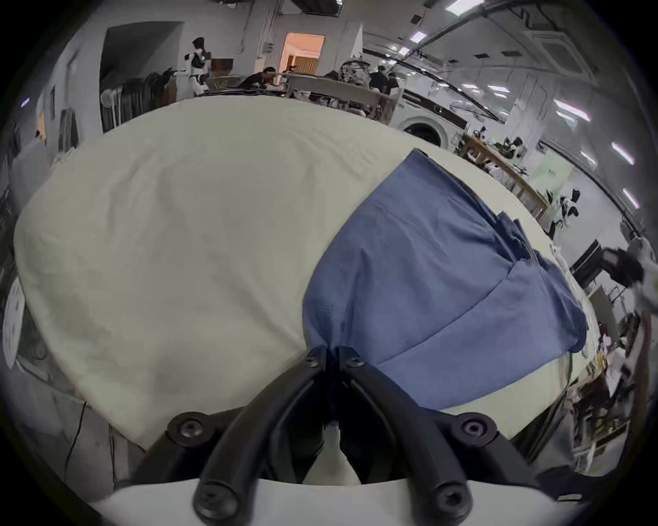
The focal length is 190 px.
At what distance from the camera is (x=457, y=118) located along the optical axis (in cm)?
101.6

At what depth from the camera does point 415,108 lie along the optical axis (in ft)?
3.440

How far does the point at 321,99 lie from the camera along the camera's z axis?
5.111ft

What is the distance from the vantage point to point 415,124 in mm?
1158

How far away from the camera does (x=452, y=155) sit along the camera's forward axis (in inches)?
31.86

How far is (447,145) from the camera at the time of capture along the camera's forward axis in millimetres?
1213
